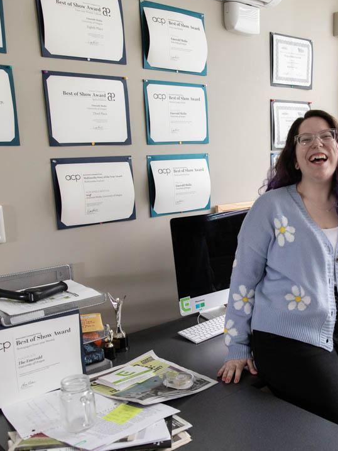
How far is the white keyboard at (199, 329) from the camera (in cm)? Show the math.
Edge pixels: (178, 334), (225, 316)
Actual size: about 20.2 cm
Size in pixels = sqrt((225 - 178)^2 + (334 - 316)^2) = 50 px
Focal length: about 460 px
Depth = focal length * actual size / size in pixels = 460 * 20.2 / 50 = 185.8 cm
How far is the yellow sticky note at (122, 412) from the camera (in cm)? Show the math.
Edge pixels: (102, 417), (142, 408)
Actual size: about 10.7 cm
Size in pixels = sqrt((142 - 102)^2 + (417 - 408)^2) = 41 px
Depth = focal length * actual size / size in pixels = 460 * 10.7 / 41 = 120.0 cm
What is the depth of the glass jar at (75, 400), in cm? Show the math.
Edge pixels: (74, 374), (80, 432)
Actual size: about 14.9 cm
Size in pixels = sqrt((80 - 74)^2 + (432 - 374)^2) = 58 px
Depth = focal length * actual size / size in pixels = 460 * 14.9 / 58 = 118.2 cm
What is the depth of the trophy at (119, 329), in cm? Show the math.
Edge pixels: (118, 297), (121, 351)
Actual size: about 20.3 cm
Size in pixels = sqrt((121 - 118)^2 + (351 - 297)^2) = 54 px
Depth = focal length * actual size / size in pixels = 460 * 20.3 / 54 = 172.9 cm
